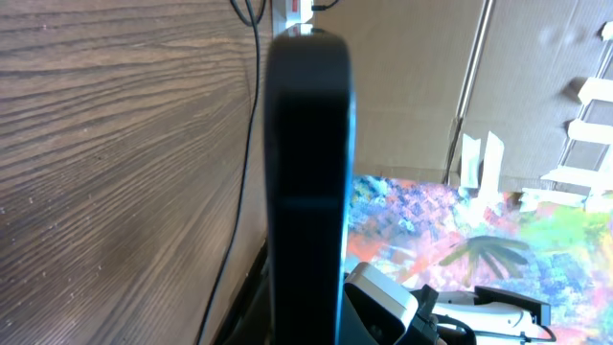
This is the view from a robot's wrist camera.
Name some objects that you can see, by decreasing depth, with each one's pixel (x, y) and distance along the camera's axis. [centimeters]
1. colorful painted canvas: [439, 237], 110.7 cm
2. white tape strip: [531, 198], 98.3 cm
3. white tape strip: [470, 149], 94.2 cm
4. white tape strip: [494, 147], 92.7 cm
5. white tape strip: [590, 178], 91.5 cm
6. white tape strip: [578, 129], 86.6 cm
7. brown cardboard sheet: [411, 58], 86.3 cm
8. brown cardboard sheet: [533, 50], 81.1 cm

